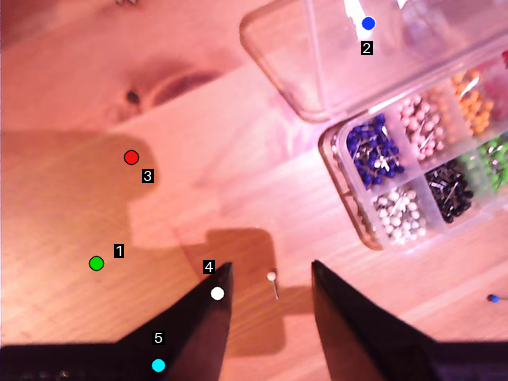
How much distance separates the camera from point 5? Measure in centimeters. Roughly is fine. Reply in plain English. In camera coordinates, point 5 has a depth of 7 cm.
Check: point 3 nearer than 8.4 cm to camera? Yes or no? No
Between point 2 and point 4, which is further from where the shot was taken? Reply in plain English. Depth comparison of point 4 and point 2: the farther is point 2.
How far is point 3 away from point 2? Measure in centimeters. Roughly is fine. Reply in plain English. Measured in 3D, the distance from point 3 to point 2 is 12 cm.
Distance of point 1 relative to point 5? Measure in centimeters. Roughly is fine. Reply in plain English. The direct distance between point 5 and point 1 works out to 11 cm.
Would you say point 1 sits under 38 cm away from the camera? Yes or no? Yes
